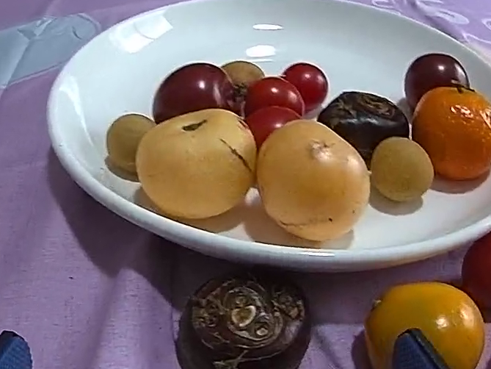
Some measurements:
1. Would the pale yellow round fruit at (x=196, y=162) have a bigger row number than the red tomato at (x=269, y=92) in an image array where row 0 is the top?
Yes.
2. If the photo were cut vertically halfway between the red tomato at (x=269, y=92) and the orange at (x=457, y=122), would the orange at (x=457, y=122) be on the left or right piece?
Right.
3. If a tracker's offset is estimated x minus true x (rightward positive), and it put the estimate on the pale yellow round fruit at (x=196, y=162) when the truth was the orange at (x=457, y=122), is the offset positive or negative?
Negative.
